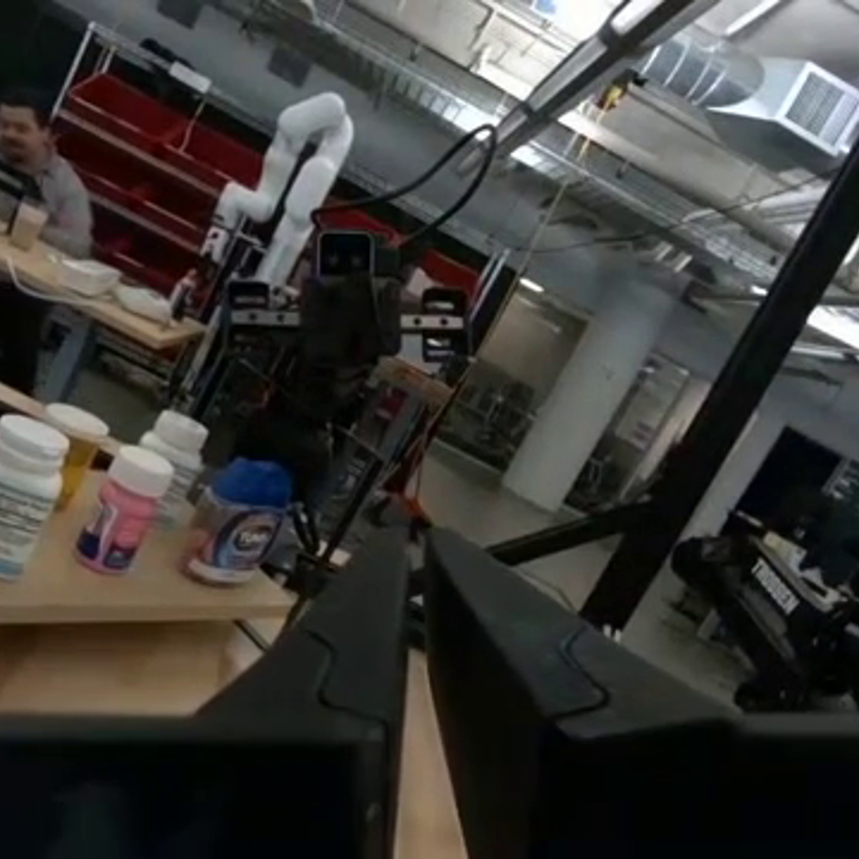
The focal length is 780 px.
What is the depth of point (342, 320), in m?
0.540
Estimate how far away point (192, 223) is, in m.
3.831
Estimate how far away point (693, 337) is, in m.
4.547
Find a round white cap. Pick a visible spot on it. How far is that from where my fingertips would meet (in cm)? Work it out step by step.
Where the fingertips would meet: at (425, 572), depth ≈ 11.0 cm
Round white cap: at (139, 468), depth ≈ 48.8 cm
Forward = object depth − fingertip depth = 48.8 − 11.0 = 37.8 cm
Right of the fingertips ≈ -14.5 cm
Down from the fingertips ≈ 0.1 cm
Total distance = √(forward² + right² + down²) = √(37.8² + (-14.5)² + 0.1²) = 40.5 cm
